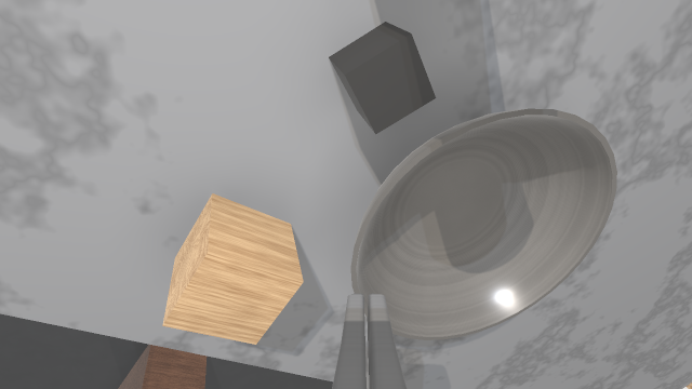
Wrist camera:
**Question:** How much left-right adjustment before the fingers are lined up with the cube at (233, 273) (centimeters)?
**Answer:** 6.0 centimeters to the left.

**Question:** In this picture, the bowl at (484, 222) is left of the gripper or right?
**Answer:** Right.

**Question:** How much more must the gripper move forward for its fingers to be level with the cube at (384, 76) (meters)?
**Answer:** 0.087 meters.

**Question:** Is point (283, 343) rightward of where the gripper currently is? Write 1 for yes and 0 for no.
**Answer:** 0

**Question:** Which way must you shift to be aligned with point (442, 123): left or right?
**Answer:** Right.

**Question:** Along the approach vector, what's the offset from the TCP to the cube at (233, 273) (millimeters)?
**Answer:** 43 millimeters.

